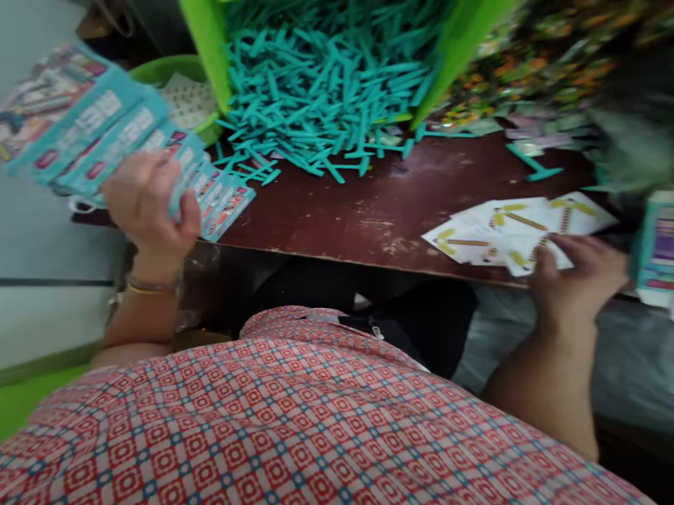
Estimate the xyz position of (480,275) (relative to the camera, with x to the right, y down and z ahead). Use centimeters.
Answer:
(25.1, 5.6, 51.6)

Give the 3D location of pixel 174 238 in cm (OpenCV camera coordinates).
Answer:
(-15.9, -1.9, 18.7)

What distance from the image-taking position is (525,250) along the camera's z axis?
1.693ft

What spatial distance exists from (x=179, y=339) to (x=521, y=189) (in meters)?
0.937

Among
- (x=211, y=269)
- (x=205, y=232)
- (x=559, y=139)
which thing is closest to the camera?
(x=205, y=232)

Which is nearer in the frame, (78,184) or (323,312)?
(78,184)

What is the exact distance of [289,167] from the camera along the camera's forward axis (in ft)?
1.693

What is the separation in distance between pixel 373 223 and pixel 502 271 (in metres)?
0.258

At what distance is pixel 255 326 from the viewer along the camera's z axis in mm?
393

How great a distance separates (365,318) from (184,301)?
519mm

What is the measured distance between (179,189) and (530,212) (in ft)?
2.109

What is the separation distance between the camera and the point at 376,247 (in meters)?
0.487

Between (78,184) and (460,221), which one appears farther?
(460,221)

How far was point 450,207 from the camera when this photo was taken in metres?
0.527

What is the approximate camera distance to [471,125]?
0.575 metres

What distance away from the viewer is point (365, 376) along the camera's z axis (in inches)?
8.39

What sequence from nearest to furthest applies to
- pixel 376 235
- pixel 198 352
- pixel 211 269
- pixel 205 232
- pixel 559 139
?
pixel 198 352
pixel 205 232
pixel 376 235
pixel 559 139
pixel 211 269

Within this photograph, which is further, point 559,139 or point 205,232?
point 559,139

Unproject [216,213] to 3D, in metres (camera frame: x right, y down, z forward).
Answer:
(-0.250, -0.110, 0.420)

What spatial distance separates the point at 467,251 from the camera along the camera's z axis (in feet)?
1.656

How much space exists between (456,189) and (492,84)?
285 millimetres

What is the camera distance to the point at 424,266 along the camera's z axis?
0.494 metres

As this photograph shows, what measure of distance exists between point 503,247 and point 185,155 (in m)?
0.587
